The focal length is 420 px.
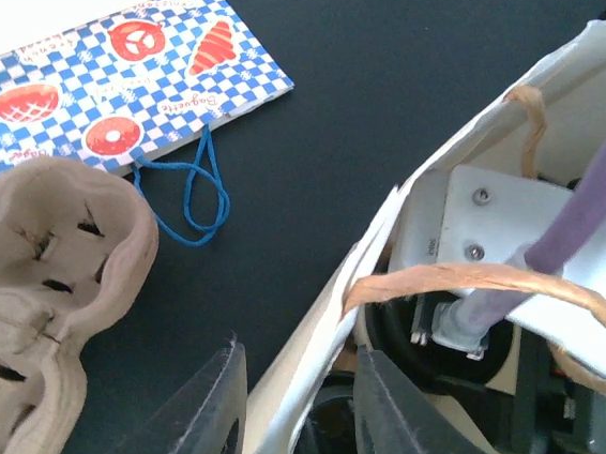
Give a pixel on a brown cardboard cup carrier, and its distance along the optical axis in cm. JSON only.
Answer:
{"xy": [30, 287], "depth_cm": 26.8}

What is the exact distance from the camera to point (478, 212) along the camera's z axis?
14.2 cm

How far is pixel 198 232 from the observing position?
35.4 centimetres

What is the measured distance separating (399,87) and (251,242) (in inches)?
9.33

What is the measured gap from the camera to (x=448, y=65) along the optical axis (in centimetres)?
47.1

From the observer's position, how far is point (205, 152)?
383 mm

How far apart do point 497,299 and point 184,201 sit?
0.280m

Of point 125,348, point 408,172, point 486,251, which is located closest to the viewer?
point 486,251

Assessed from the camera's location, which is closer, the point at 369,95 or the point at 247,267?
the point at 247,267

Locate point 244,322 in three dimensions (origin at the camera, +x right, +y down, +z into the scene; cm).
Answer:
(-4.7, 7.7, 33.6)

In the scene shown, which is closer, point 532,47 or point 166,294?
point 166,294

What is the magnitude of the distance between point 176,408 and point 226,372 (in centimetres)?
1.4

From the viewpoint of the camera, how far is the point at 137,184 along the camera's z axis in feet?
1.144

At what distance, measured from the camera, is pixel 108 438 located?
0.956 feet

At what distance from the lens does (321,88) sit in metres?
0.431

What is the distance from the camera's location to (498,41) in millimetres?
498

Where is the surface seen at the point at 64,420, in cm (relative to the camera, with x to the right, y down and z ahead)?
(-13.5, 11.0, 23.5)

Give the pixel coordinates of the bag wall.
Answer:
(383, 236)

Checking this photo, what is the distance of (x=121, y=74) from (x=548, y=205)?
0.377 m
